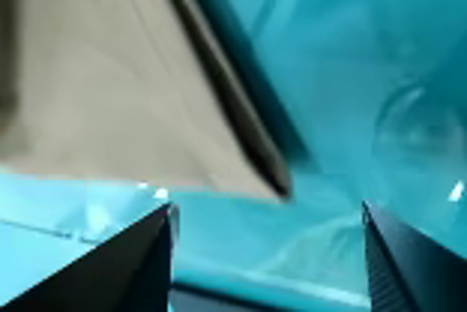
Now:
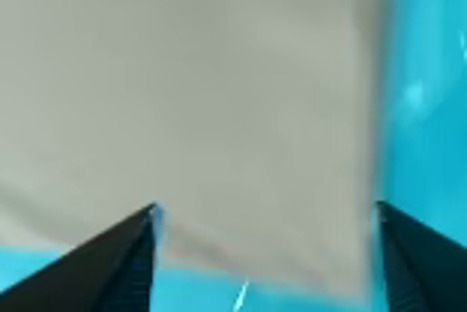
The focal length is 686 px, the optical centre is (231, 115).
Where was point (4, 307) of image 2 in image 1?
on the gripper
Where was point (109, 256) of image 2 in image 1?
on the gripper
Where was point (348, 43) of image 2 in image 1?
out of view
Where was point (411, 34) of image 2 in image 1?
out of view
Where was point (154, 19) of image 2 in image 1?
out of view
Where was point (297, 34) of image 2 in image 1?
out of view
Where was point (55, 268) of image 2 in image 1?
on the gripper
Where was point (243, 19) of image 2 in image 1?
out of view
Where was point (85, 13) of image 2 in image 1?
out of view
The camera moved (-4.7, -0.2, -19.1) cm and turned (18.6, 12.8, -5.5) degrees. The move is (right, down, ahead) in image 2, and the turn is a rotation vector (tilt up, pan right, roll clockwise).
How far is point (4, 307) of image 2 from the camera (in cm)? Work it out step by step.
Same point in image 1: it moves with the camera, so can't triangulate
Depth by eye ≈ 10.8 cm
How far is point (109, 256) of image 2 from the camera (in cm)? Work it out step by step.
Same point in image 1: it moves with the camera, so can't triangulate
Depth by eye ≈ 13.1 cm
